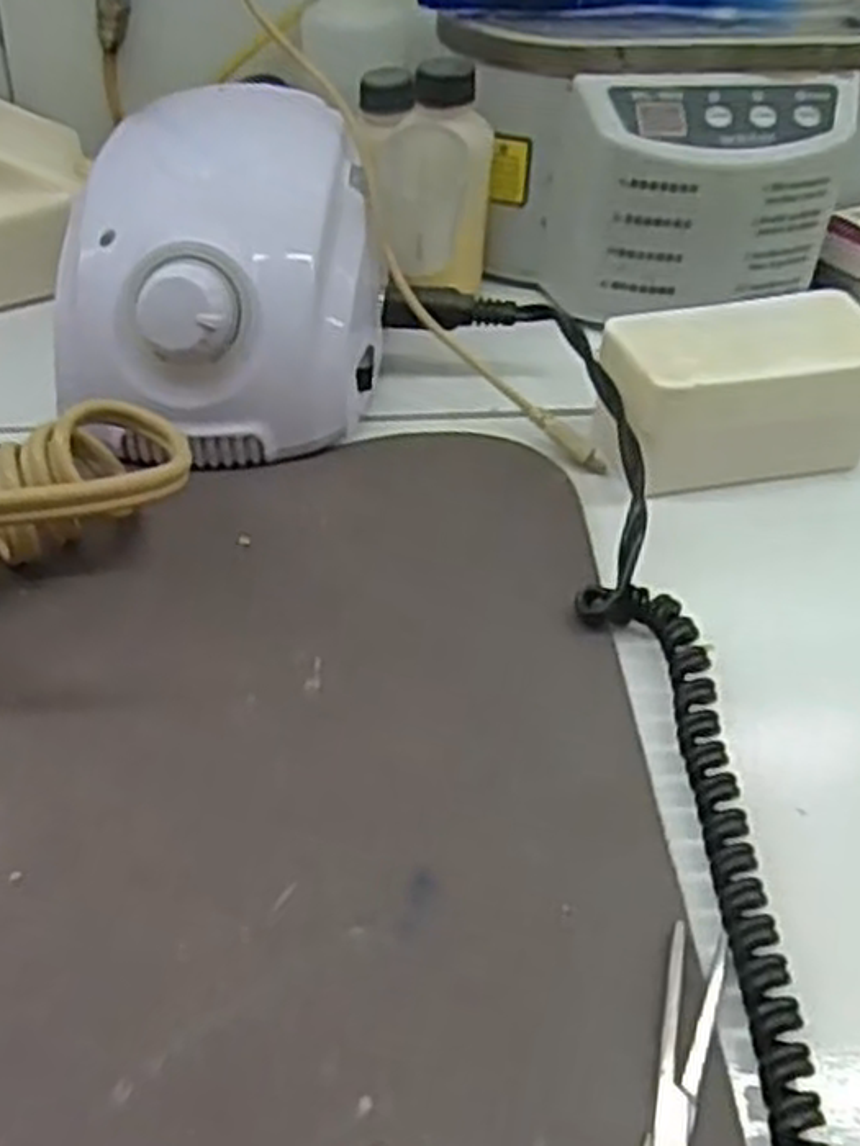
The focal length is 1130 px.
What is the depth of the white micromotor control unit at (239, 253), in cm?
37.7
